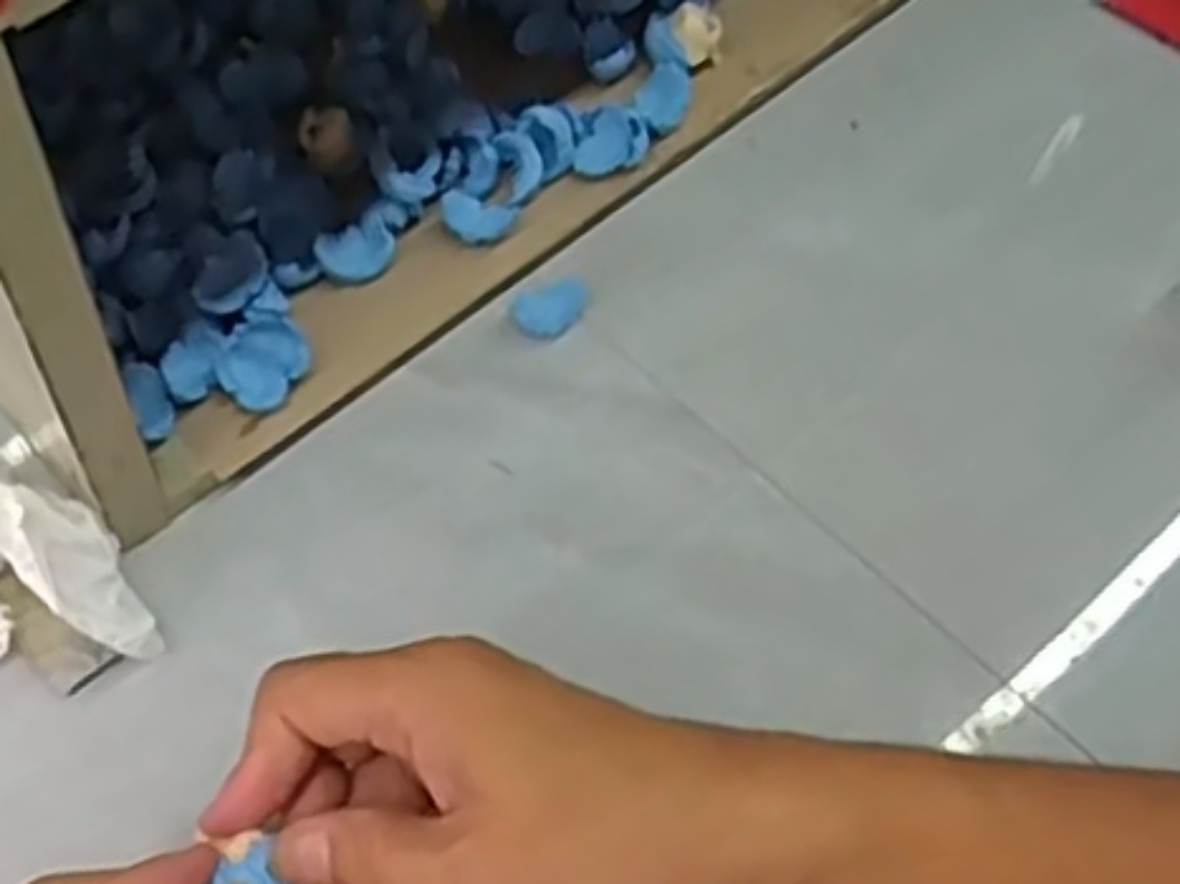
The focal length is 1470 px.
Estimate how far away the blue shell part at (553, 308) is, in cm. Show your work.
Endpoints: (509, 306), (587, 306)
True size ≈ 2.8 cm
Size in pixels = 587 - 509 = 78 px
Distance from the camera = focal length · true size / size in pixels = 1470 · 2.8 / 78 = 52.8 cm
